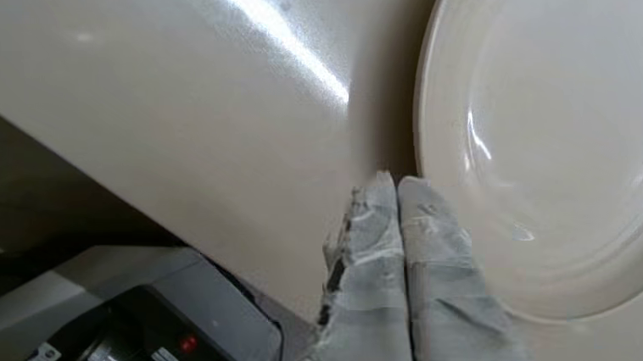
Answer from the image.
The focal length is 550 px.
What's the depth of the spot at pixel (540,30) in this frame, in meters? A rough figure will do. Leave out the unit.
0.23
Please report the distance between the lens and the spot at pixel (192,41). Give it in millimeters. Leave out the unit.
182
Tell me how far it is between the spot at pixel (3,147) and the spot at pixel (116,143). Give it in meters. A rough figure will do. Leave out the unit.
0.91
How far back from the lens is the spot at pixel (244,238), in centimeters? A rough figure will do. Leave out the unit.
20
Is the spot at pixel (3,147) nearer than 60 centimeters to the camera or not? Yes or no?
no
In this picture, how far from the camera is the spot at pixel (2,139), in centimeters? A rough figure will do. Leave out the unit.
95
